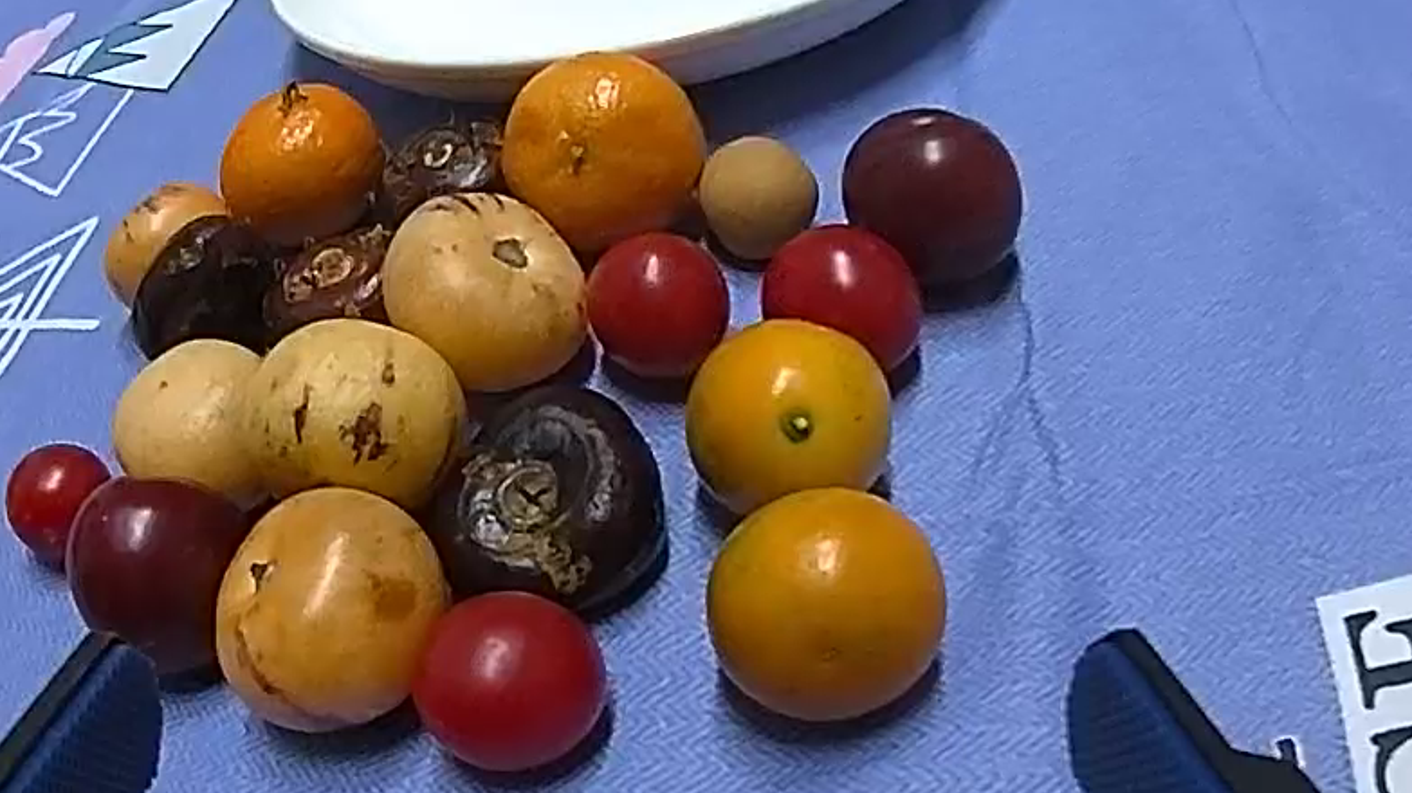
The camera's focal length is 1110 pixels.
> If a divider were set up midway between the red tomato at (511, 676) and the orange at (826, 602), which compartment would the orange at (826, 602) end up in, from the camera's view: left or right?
right
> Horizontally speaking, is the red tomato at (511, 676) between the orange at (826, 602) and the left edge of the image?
yes
